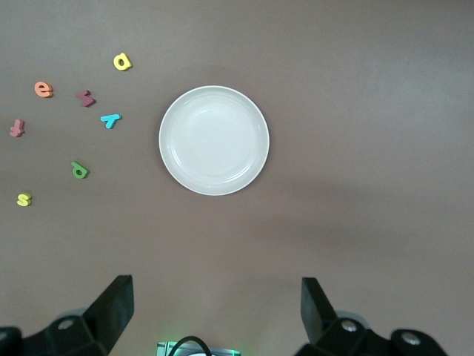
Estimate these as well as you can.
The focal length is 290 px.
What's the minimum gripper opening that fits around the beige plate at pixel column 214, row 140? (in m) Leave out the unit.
0.201
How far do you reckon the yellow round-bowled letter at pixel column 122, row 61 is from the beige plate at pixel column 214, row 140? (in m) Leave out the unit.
0.211
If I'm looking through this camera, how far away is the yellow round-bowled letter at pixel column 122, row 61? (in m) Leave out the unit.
0.501
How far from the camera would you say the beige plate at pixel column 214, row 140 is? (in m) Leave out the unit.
0.536
